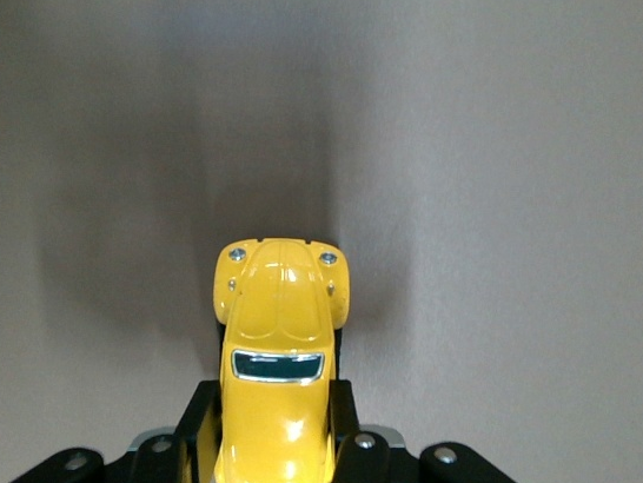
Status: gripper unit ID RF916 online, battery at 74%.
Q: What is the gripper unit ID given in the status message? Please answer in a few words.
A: RF916
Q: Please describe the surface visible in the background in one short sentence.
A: The background is a plain, smooth grey surface.
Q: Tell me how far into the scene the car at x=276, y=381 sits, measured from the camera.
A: 13.6 cm
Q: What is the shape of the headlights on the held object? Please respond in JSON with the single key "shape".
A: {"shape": "round"}
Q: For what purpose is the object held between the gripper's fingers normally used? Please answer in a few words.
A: Playing or display
